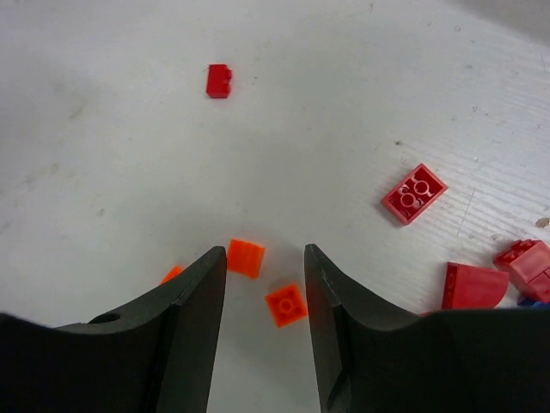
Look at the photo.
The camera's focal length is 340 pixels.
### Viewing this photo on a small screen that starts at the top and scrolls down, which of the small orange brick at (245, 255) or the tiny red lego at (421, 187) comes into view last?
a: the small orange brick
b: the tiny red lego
a: the small orange brick

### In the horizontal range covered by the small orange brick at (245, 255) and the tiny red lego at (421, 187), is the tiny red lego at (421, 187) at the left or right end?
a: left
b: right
b: right

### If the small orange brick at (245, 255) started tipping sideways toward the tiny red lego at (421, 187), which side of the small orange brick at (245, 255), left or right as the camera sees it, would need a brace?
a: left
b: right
b: right

